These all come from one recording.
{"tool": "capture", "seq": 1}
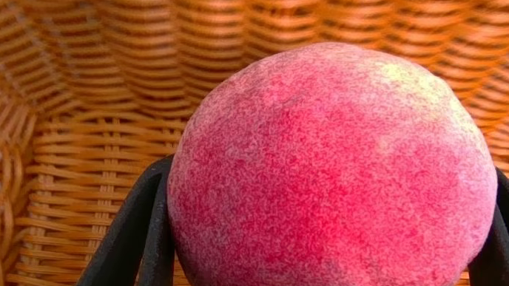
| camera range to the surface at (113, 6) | 16.3 cm |
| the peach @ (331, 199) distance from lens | 8.4 cm |
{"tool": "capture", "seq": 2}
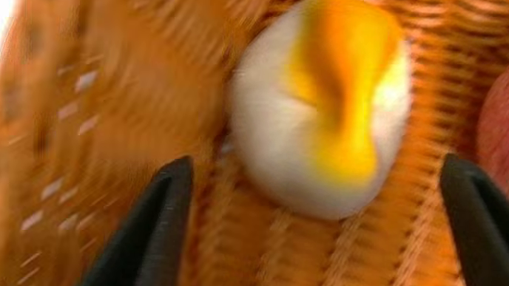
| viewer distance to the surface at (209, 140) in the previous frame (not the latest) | 9.6 cm |
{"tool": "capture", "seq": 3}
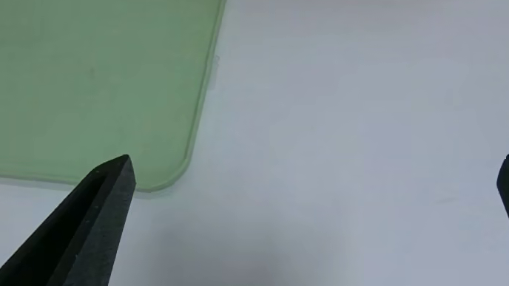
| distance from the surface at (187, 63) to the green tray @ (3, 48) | 17.4 cm |
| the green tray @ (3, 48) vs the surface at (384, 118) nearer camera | The surface at (384, 118) |
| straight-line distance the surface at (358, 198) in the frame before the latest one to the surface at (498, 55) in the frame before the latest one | 8.7 cm |
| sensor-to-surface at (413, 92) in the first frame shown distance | 9.3 cm |
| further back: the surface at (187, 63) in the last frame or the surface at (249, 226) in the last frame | The surface at (187, 63) in the last frame |
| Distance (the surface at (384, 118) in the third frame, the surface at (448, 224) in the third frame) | 10.0 cm |
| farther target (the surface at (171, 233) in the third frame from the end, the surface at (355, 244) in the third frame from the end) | The surface at (171, 233) in the third frame from the end |
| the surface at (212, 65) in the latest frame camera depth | 43.1 cm |
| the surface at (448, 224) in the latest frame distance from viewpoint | 34.6 cm |
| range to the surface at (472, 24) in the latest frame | 43.3 cm |
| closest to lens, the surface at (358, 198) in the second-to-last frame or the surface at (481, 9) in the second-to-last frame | The surface at (358, 198) in the second-to-last frame |
